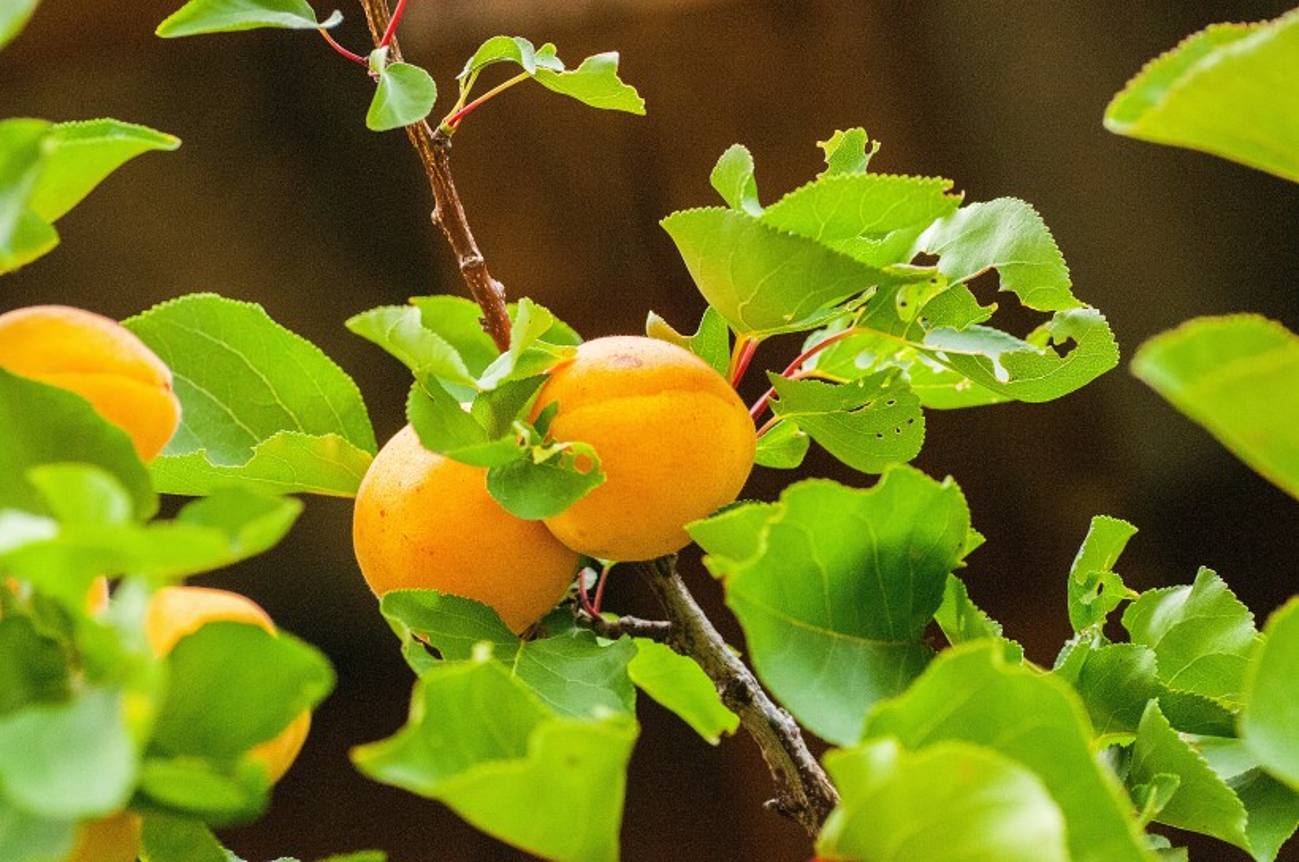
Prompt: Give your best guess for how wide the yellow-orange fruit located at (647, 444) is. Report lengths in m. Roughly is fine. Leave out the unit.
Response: 0.04

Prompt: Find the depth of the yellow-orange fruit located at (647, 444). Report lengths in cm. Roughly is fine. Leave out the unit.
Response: 37

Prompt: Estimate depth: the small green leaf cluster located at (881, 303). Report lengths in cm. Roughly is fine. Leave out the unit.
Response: 40

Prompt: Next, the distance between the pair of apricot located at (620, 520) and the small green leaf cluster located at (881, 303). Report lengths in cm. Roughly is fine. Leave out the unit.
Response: 7

